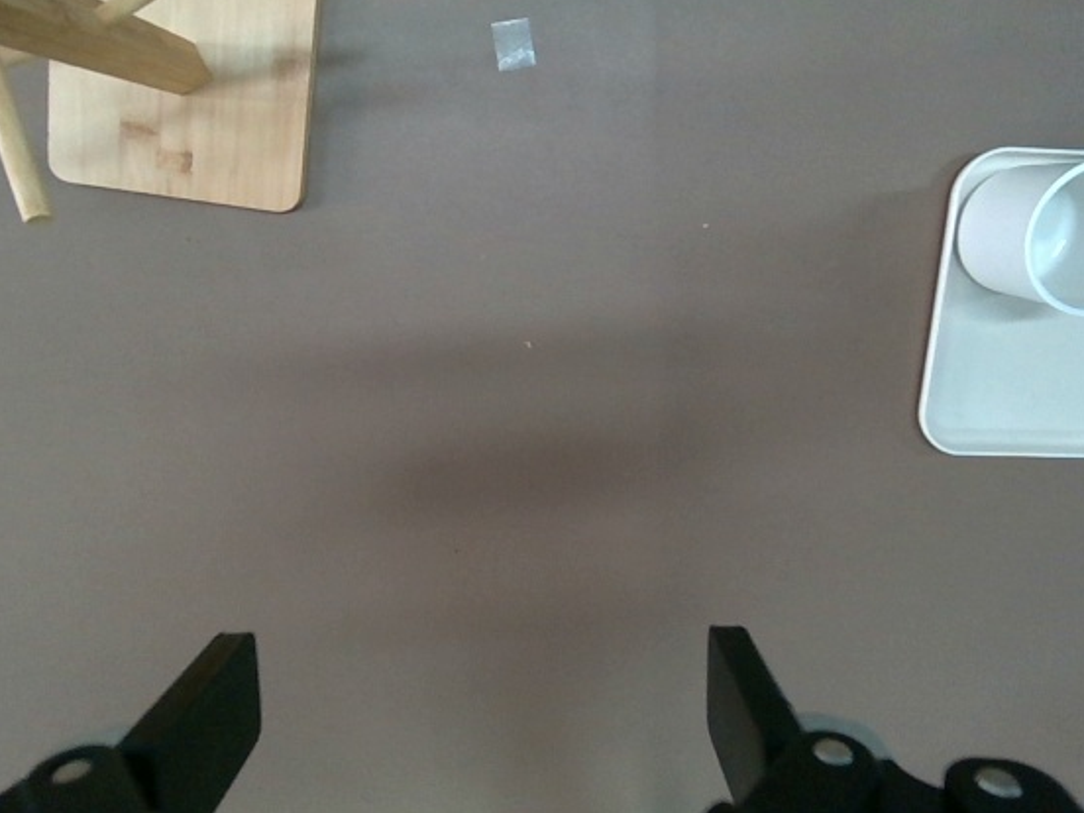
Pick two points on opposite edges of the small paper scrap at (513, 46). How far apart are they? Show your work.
Actual size ≈ 3.0 cm
Edge pixels: (509, 21), (518, 69)
Size in the image = √((518 − 509)² + (69 − 21)²) = 49 px
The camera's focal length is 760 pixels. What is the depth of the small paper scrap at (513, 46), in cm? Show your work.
Depth = focal length × actual size ÷ size in the image = 760 × 3.0 ÷ 49 = 46.5 cm
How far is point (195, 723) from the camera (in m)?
0.12
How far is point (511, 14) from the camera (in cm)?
48.4
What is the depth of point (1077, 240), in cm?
53.0
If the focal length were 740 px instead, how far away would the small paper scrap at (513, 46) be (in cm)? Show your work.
Depth = focal length × actual size ÷ size in the image = 740 × 3.0 ÷ 49 = 45.3 cm
